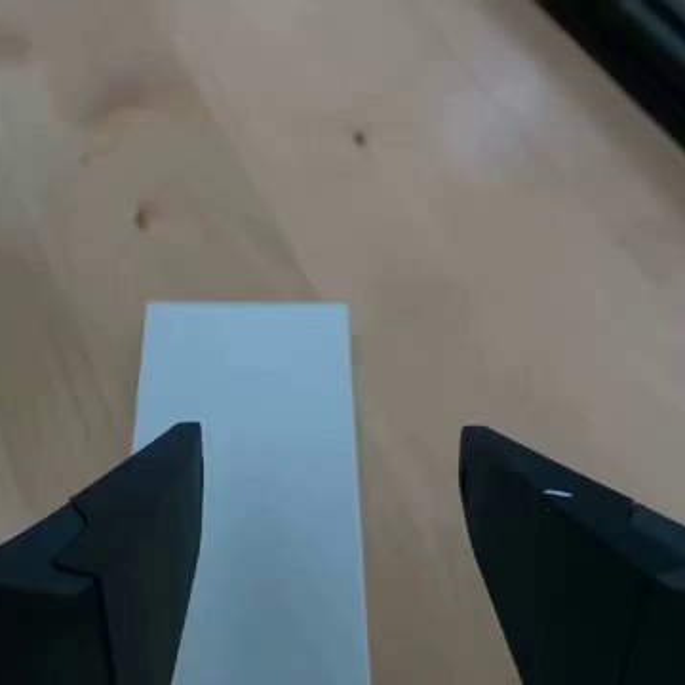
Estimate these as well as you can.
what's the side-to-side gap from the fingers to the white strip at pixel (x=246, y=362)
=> Left 15 millimeters
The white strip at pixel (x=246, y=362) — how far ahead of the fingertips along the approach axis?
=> 52 millimeters
